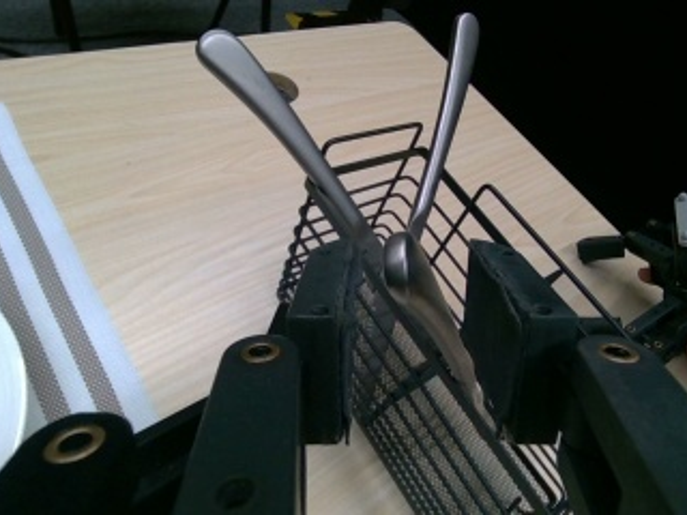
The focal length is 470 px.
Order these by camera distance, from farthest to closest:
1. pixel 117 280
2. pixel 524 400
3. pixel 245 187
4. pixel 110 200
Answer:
1. pixel 245 187
2. pixel 110 200
3. pixel 117 280
4. pixel 524 400

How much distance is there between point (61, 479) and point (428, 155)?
0.729 feet

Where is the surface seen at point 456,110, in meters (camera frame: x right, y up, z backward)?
(0.059, 0.077, -0.239)

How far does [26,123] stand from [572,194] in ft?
1.655

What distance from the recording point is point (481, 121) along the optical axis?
52.2 centimetres

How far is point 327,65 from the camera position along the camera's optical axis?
0.502 m

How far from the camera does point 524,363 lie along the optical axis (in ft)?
0.246

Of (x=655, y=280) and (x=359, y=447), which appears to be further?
(x=655, y=280)

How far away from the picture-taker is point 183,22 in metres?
1.474

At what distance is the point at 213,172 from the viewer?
0.379 metres

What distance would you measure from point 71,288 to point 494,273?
11.34 inches

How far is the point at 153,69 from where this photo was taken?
1.408 ft

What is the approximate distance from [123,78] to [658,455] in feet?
1.521

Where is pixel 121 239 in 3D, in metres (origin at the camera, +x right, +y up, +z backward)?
(-0.151, 0.012, -0.325)

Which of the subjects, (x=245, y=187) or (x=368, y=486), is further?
(x=245, y=187)

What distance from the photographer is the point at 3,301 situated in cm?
28.4

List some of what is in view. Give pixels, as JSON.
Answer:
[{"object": "utensil handle", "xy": [424, 307]}]

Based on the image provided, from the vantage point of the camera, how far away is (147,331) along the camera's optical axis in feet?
0.965
